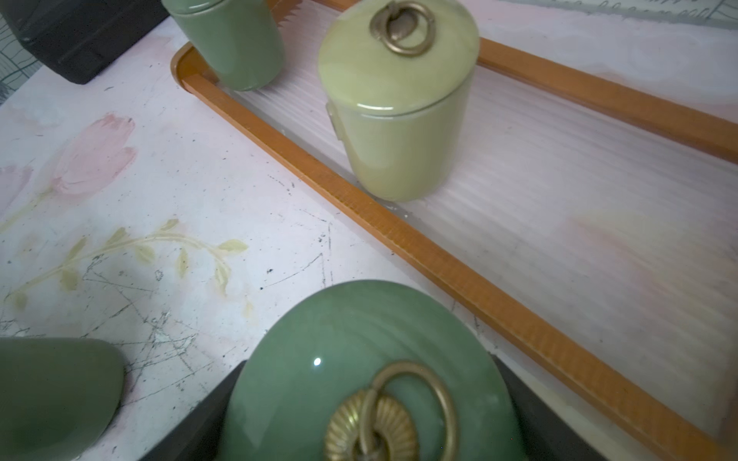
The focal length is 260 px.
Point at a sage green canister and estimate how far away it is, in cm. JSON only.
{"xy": [398, 52], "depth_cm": 11.0}
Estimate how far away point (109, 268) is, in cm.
23.6
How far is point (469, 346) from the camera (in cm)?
7.5
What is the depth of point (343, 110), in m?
0.127
